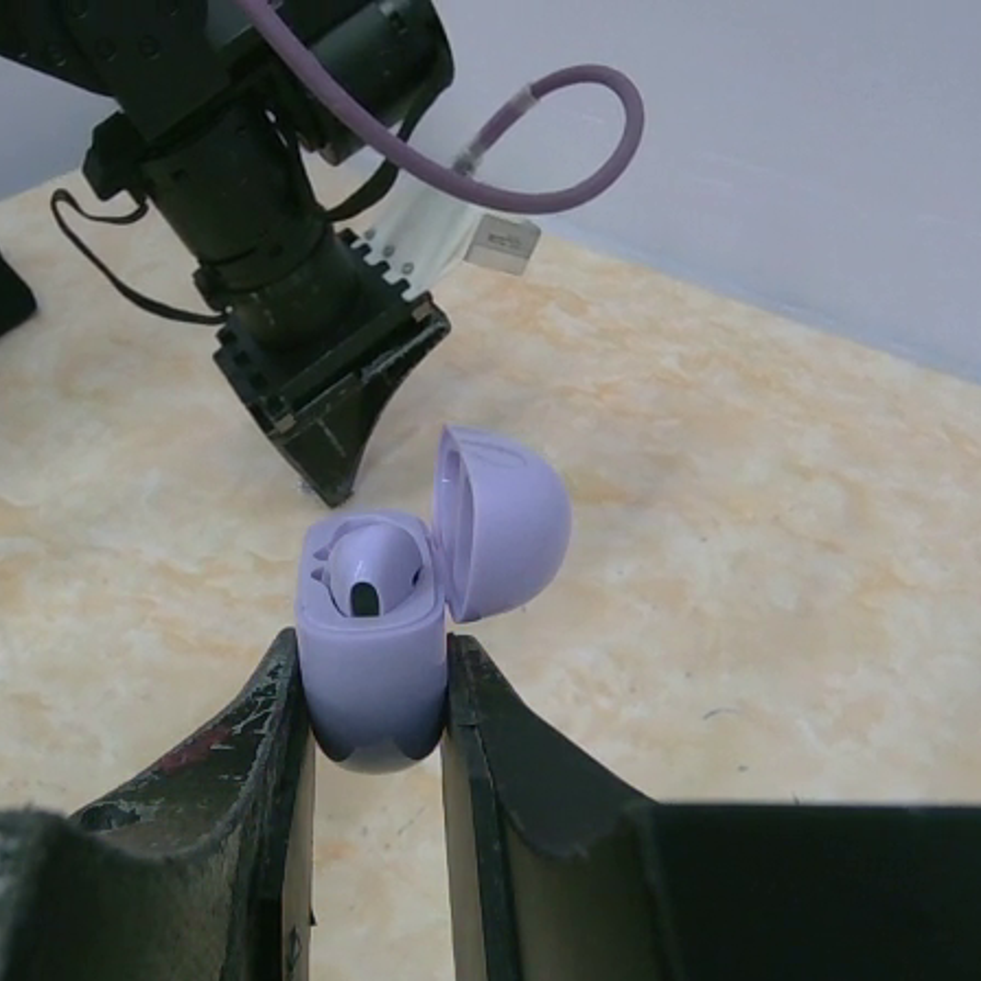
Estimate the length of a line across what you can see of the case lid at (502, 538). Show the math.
Physical size ≈ 2.6 cm
Edges: (502, 436), (502, 612)
Size in the image = 612 − 436 = 176 px
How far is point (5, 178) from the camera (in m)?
0.767
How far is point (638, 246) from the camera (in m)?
0.665
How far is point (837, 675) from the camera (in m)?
0.398
